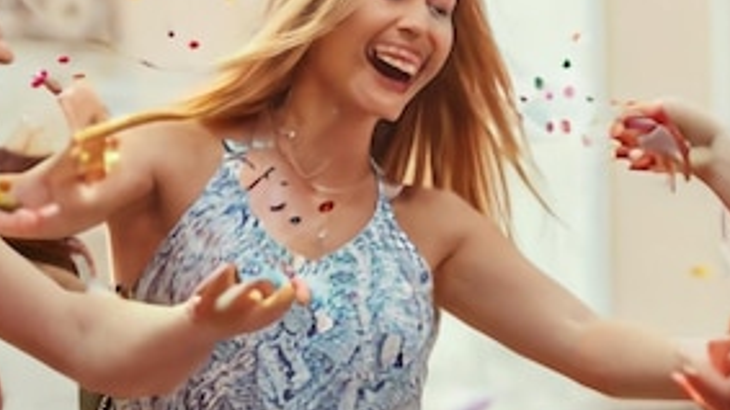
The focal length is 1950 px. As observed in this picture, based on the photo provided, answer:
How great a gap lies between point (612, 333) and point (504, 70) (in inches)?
14.2

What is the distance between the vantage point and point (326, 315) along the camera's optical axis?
2143 mm

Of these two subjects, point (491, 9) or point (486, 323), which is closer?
point (486, 323)

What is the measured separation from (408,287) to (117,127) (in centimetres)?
39

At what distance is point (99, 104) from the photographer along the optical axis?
84.2 inches

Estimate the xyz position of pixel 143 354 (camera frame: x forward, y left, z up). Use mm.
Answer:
(1756, 200, -135)

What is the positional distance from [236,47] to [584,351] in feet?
1.80

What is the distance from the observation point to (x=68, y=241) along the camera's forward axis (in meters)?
2.20

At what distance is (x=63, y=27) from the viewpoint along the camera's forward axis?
537 cm

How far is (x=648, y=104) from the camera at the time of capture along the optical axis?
2.52m

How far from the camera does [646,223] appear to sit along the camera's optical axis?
247 inches

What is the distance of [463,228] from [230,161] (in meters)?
0.30

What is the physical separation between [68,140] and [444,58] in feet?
1.49

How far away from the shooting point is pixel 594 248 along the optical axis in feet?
20.1

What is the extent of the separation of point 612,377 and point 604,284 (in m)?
3.95

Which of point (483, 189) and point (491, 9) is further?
point (491, 9)

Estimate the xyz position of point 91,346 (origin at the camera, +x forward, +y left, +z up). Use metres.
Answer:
(1.75, 0.25, -0.13)

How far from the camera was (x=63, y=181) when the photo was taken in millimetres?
2067

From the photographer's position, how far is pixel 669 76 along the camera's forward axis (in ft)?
20.8

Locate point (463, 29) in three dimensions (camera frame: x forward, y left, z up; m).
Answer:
(2.36, -0.12, 0.21)
